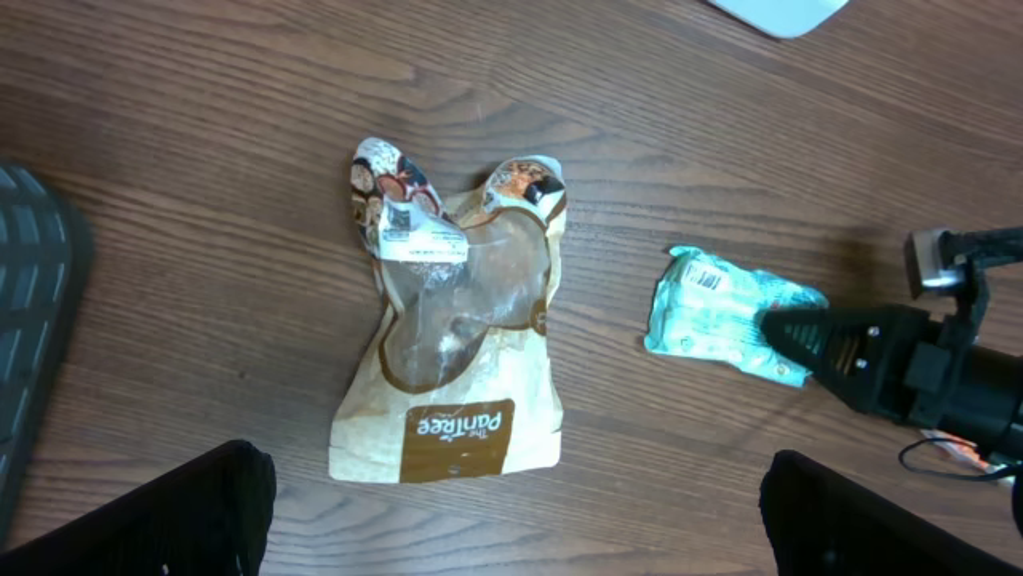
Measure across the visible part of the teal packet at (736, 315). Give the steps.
True size ≈ 6.5 cm
Opposite edges: (724, 360), (749, 271)
Size in pixels = √((749 - 724)² + (360 - 271)²) = 92 px
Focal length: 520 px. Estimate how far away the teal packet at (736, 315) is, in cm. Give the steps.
Depth = focal length · true size / size in pixels = 520 · 6.5 / 92 = 36.7 cm
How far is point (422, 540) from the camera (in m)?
0.358
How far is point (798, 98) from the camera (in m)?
0.381
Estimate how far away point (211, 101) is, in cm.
31.4
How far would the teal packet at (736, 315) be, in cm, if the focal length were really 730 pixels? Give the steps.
Depth = focal length · true size / size in pixels = 730 · 6.5 / 92 = 51.6 cm
